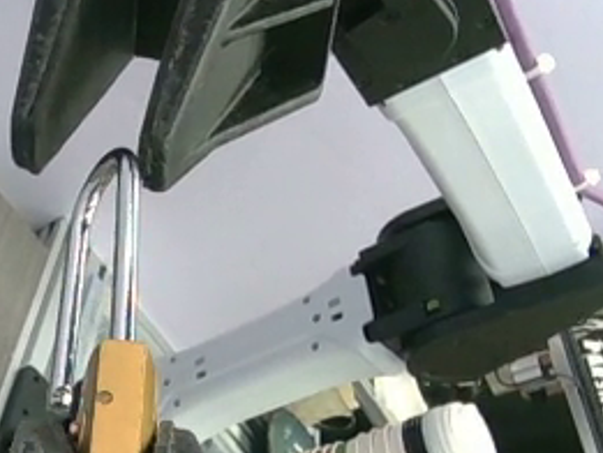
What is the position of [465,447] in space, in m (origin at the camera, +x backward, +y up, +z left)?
(-0.960, -0.228, -0.167)

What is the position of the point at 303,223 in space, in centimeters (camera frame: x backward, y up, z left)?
(-94.6, 0.2, 0.0)

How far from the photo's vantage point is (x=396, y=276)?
1.825 feet

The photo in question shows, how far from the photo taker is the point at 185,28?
18.3cm

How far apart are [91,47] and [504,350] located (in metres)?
0.397

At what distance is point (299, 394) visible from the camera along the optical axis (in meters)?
0.603

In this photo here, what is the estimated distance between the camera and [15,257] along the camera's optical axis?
0.831m

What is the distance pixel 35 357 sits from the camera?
0.798m

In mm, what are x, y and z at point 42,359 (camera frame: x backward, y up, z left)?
(-809, -122, 238)

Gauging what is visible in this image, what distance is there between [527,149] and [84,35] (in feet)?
0.976

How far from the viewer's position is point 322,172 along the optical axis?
0.909 m

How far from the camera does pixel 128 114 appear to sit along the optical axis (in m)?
0.866

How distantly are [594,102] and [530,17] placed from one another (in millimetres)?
106

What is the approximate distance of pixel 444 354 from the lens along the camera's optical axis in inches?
21.28

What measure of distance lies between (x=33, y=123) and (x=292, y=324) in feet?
1.439

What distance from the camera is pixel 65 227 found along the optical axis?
0.936m

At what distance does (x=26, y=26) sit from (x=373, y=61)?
52.4 centimetres
